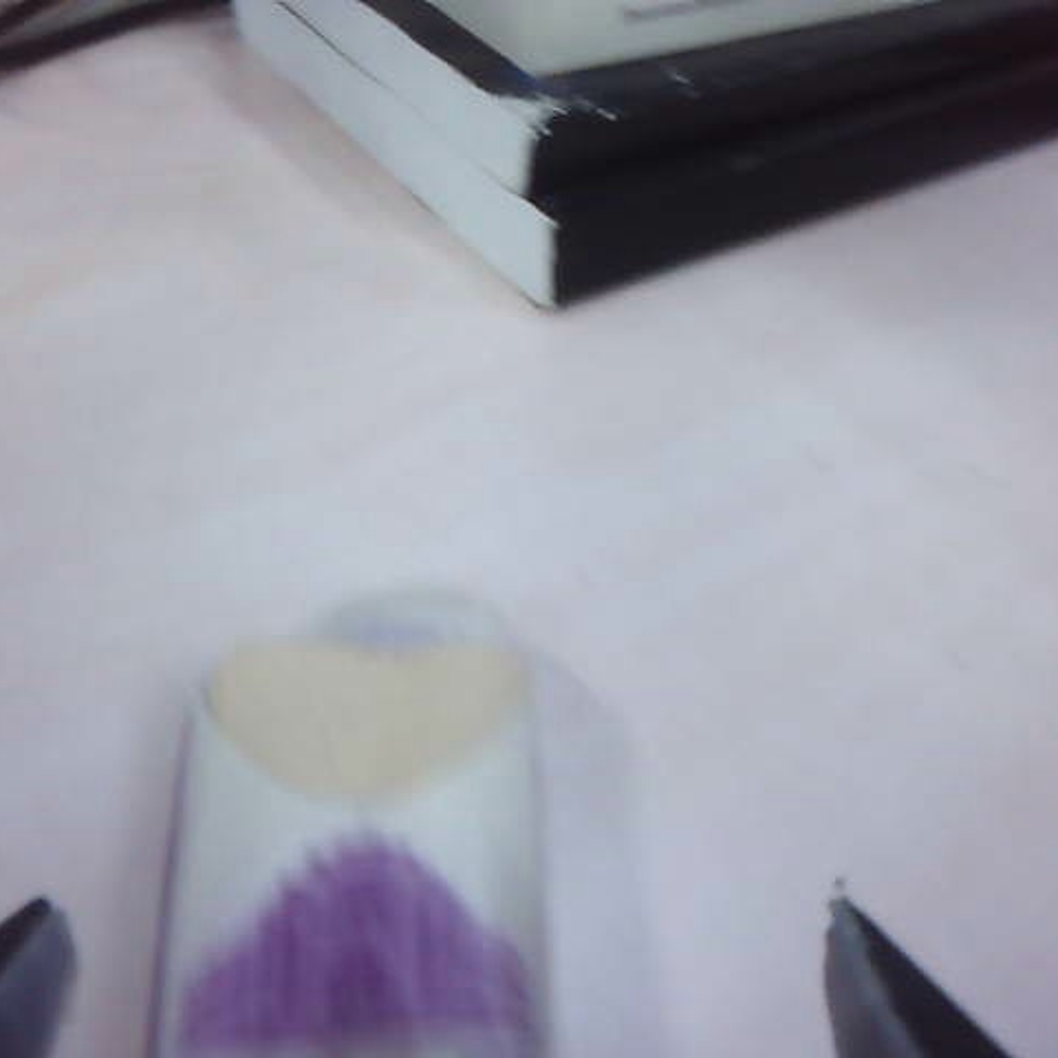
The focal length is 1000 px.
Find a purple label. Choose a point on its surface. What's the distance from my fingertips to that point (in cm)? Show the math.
Where the fingertips would meet: pixel (438, 932), depth ≈ 9.5 cm
Purple label: pixel (364, 953), depth ≈ 12.6 cm
Ahead = object depth - fingertip depth = 12.6 - 9.5 = 3.1 cm
Right of the fingertips ≈ -1.2 cm
Down from the fingertips ≈ 1.5 cm
Distance = √(ahead² + right² + down²) = √(3.1² + (-1.2)² + 1.5²) = 3.6 cm
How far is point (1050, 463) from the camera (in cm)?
25.0
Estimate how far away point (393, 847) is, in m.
0.136
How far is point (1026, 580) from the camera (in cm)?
22.1
